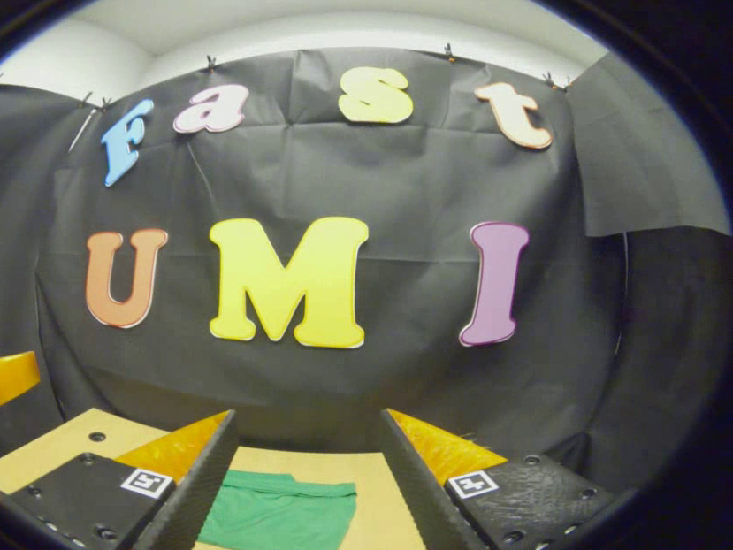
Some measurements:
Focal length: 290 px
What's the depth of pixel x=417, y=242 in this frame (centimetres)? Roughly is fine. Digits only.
61
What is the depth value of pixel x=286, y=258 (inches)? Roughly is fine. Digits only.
23
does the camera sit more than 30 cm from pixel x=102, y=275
yes
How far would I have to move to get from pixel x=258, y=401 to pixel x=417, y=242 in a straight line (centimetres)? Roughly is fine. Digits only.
54
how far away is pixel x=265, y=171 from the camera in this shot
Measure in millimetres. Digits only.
601
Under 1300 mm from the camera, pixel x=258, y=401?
yes
